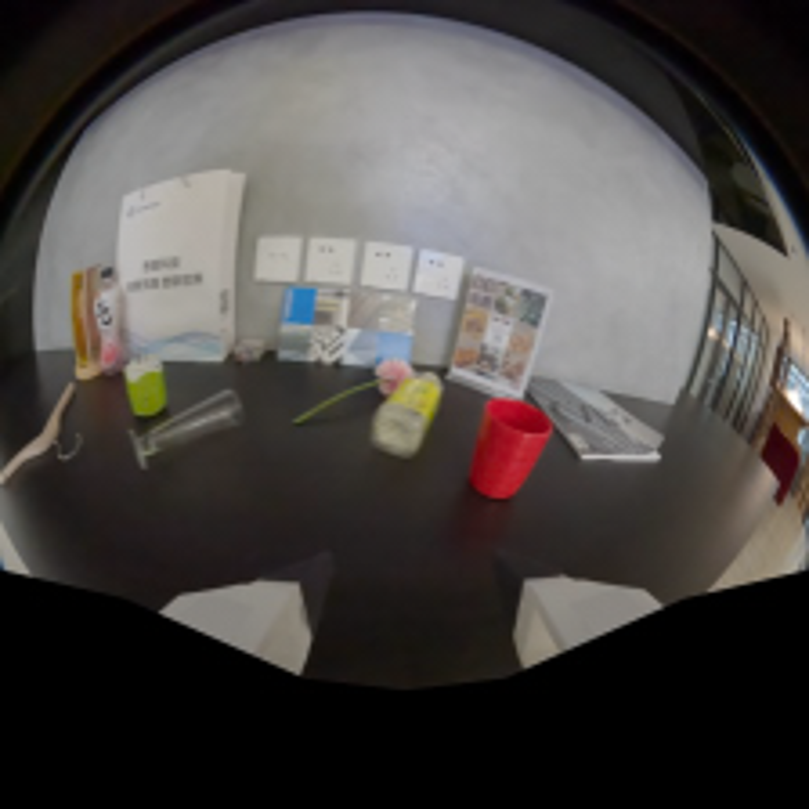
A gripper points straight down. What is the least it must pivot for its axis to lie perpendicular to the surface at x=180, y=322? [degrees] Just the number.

88

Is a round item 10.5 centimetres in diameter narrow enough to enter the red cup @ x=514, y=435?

No

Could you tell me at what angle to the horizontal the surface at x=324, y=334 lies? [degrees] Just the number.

70

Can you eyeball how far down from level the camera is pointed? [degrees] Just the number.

28

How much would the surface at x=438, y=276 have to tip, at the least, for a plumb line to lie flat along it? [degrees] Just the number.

2

